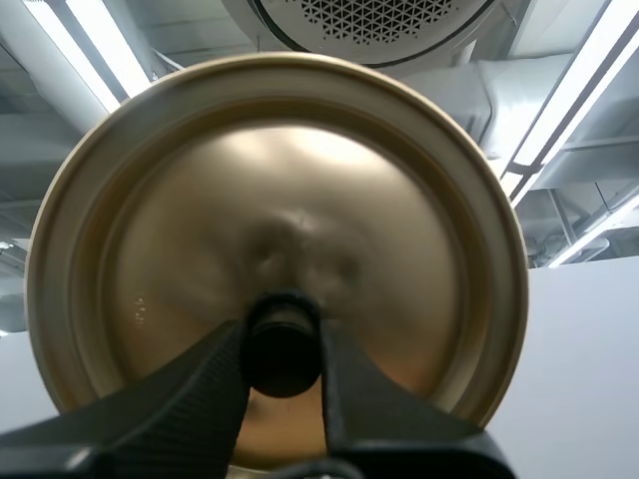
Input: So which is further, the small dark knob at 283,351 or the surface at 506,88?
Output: surface at 506,88
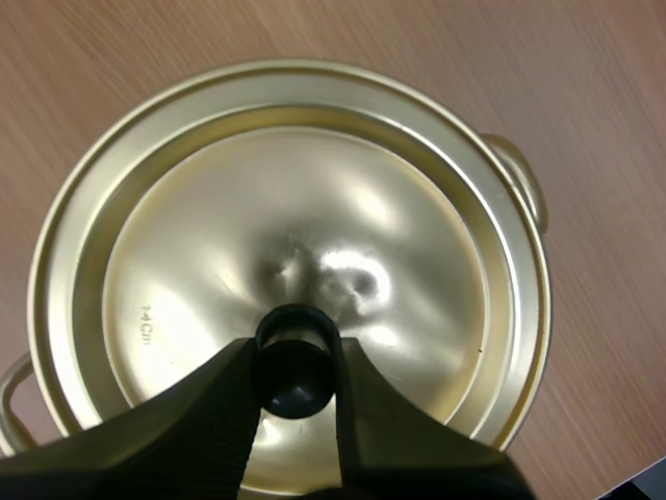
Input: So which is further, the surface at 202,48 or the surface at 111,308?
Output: surface at 202,48
